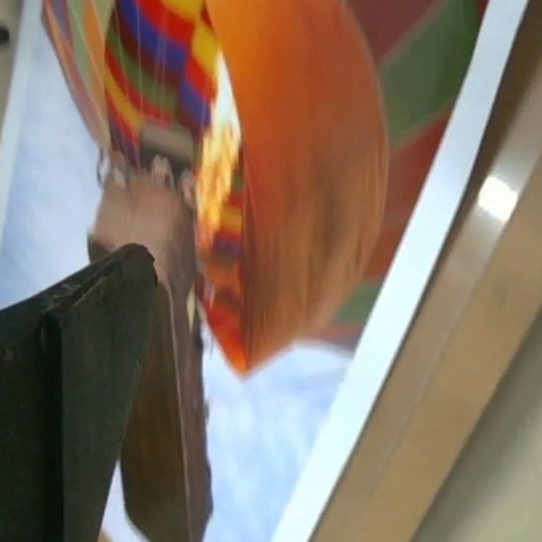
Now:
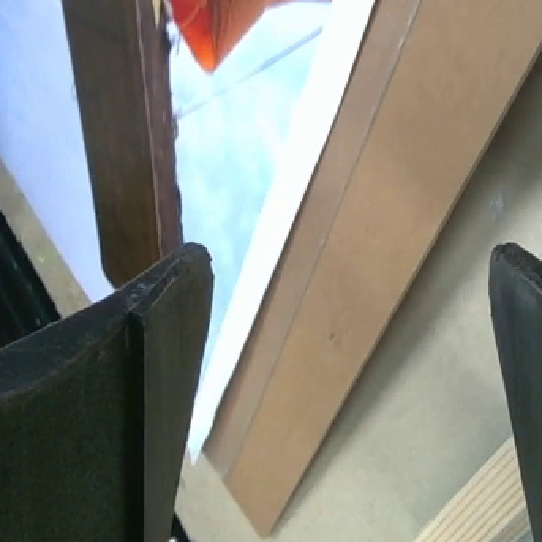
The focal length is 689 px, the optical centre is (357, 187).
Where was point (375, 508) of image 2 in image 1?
out of view
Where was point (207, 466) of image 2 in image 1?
out of view
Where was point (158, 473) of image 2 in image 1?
on the gripper
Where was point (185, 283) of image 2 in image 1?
on the gripper
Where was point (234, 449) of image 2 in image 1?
out of view
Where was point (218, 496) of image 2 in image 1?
out of view
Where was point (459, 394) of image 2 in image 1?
out of view
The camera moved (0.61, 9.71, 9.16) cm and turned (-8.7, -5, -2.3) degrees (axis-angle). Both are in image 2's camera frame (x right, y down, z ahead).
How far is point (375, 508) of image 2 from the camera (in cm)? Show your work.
Same point in image 1: out of view, so can't triangulate
Estimated depth ≈ 23.9 cm
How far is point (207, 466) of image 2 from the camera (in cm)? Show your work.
Same point in image 1: out of view, so can't triangulate
Estimated depth ≈ 30.5 cm
